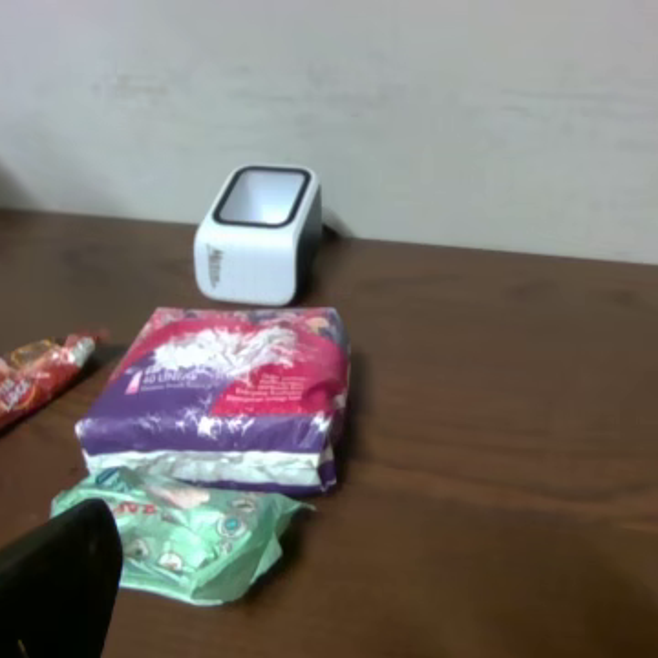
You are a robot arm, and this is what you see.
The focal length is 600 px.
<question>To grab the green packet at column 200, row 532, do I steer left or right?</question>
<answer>left</answer>
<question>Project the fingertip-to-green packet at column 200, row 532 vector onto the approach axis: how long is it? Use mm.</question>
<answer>122 mm</answer>
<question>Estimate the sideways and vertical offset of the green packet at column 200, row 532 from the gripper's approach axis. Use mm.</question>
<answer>left: 88 mm and down: 115 mm</answer>
